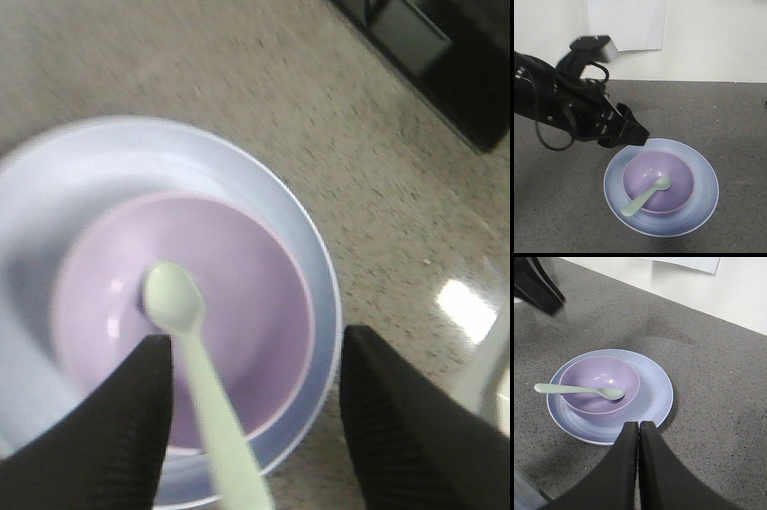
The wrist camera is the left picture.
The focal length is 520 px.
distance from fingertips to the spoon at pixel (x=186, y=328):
17.5cm
